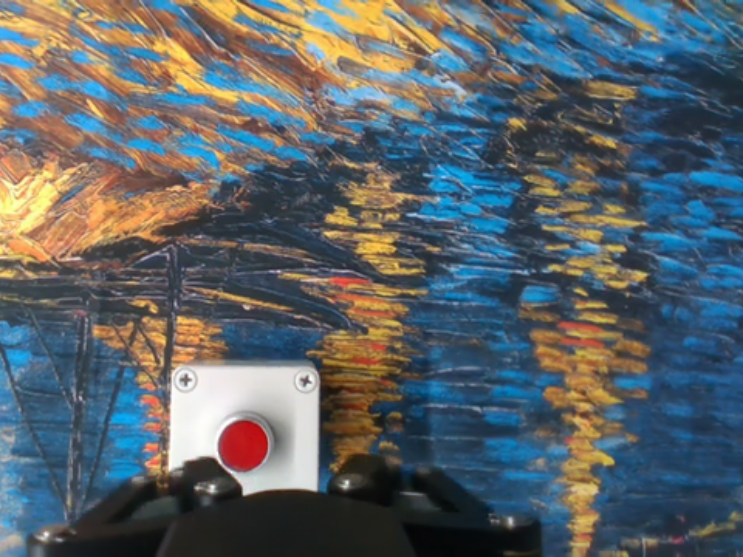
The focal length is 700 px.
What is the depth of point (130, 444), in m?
0.395
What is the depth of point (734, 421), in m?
0.404
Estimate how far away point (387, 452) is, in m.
0.398
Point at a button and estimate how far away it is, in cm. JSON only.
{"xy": [246, 443], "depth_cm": 30.9}
